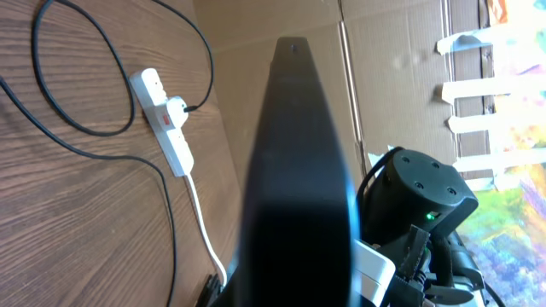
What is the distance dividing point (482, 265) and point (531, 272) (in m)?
0.17

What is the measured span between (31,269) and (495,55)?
1129 mm

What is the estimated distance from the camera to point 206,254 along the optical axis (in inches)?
24.29

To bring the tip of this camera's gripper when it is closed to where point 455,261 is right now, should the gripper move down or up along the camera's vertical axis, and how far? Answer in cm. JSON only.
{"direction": "down", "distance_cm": 6.2}

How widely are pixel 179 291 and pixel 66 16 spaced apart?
0.45 metres

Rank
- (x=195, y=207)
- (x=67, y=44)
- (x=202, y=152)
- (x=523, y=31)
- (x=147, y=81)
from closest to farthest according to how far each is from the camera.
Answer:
(x=67, y=44) → (x=147, y=81) → (x=195, y=207) → (x=202, y=152) → (x=523, y=31)

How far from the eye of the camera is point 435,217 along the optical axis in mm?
200

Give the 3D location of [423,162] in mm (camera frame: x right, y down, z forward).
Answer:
(120, 7, 221)

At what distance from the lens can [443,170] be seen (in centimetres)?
22.0

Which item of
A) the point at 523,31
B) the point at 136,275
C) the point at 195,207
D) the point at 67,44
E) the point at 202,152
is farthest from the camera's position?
the point at 523,31

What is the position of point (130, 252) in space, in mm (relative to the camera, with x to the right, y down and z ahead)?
(-198, 136, 378)

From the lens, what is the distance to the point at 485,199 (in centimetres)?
94.5

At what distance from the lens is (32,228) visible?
0.845 ft

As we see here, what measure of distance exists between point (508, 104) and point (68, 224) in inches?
44.51

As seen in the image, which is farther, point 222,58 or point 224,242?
point 222,58

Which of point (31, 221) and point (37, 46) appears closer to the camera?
point (31, 221)

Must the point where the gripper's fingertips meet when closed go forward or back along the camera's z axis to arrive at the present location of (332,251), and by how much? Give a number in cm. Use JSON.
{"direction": "back", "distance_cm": 4.8}

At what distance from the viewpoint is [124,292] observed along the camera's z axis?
35.4 centimetres

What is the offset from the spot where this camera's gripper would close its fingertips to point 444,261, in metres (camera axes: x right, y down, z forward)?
(0.146, 0.058, 0.139)

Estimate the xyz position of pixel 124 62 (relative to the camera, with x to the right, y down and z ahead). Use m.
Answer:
(-0.244, -0.150, 0.451)

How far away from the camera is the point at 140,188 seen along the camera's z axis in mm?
428

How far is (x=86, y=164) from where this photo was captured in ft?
1.10

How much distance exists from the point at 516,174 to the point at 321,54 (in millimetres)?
763

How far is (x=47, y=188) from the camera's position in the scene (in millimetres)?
279

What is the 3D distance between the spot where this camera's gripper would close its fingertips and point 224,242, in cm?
68.4

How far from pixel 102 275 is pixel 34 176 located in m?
0.14

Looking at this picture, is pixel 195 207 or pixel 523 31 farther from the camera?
pixel 523 31
